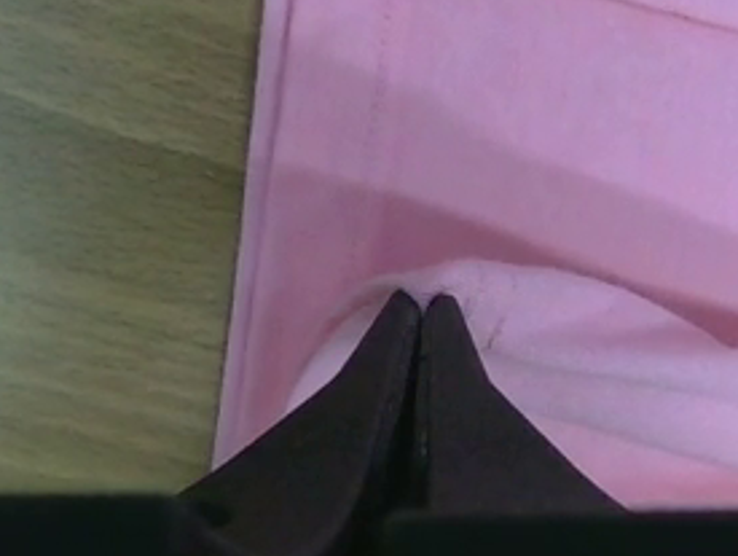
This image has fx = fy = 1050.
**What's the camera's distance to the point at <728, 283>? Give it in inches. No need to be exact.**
I'd estimate 9 inches.

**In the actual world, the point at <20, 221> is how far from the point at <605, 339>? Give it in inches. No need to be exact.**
4 inches

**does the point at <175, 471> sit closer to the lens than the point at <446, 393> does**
Nope.

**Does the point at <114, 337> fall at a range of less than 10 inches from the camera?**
Yep.

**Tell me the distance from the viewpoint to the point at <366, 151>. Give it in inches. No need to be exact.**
Close to 8 inches.

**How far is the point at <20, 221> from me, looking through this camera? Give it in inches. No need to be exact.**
Approximately 8 inches.

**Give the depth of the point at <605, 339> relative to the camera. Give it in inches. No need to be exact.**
Roughly 8 inches.

